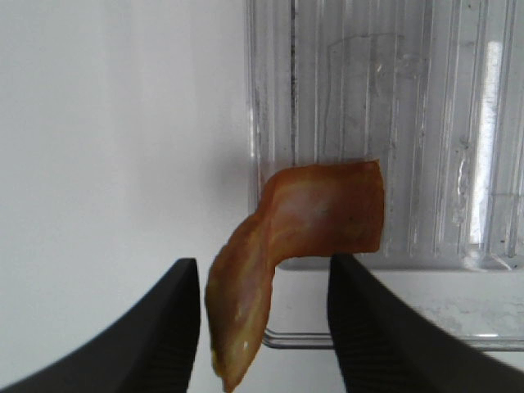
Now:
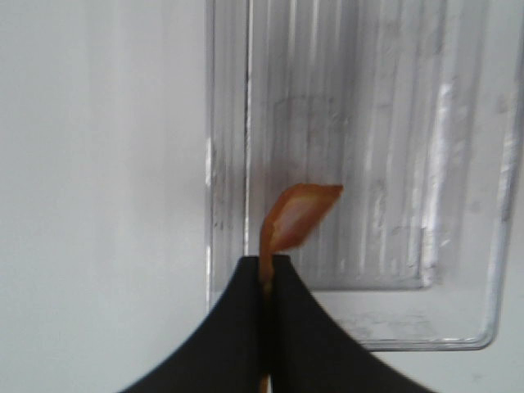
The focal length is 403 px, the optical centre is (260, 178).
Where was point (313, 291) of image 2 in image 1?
[377, 271]
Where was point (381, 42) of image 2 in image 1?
out of view
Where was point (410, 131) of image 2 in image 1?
[504, 71]
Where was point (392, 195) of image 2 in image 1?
[479, 154]
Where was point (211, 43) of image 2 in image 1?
out of view
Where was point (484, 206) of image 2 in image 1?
out of view
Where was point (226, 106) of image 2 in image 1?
[269, 51]
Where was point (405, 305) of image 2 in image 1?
[494, 288]
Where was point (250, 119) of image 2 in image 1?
[299, 66]
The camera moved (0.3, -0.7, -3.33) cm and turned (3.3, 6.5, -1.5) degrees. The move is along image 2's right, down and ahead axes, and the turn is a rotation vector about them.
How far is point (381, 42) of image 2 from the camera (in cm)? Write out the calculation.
Match in image 1: out of view, so can't triangulate
Depth ~ 20.9 cm
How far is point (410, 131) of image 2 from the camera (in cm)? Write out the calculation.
Match in image 1: (504, 71)
Lens distortion: small
Corrected for the turn = (504, 71) rotated by (-3.3, -6.5, 1.5) degrees = (445, 106)
Parallax in x = 445 - 410 = 35 px
Pixels from centre = 445 - 260 = 185 px
Depth = (focal length * move right - pixels from centre * move ahead) / parallax = (403 * 0.3 - 185 * (-3.33)) / 35 = (120.9 - (-616.05)) / 35 = 736.95 / 35 = 21.1 cm
